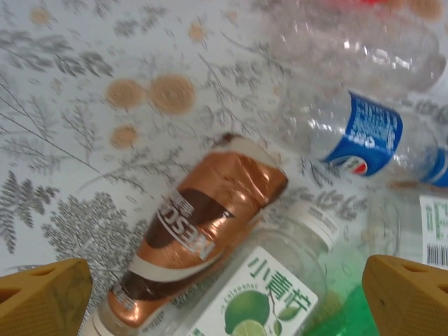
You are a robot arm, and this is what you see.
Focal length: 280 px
Prompt: Toward which side of the frame must the copper-labelled bottle at (203, 223) be moved to get to the lime-labelled bottle at (279, 297)? Say left or right.
Response: right

Prompt: To get to the lime-labelled bottle at (279, 297), what vertical direction in the photo does the copper-labelled bottle at (203, 223) need to move in?
Response: down

Prompt: After a forward step of 3 cm, would the gripper's fingertips sit beyond the lime-labelled bottle at (279, 297)?
Response: no

Prompt: Moving forward 10 cm, would the gripper's fingertips stop short of the copper-labelled bottle at (203, 223)?
Response: no

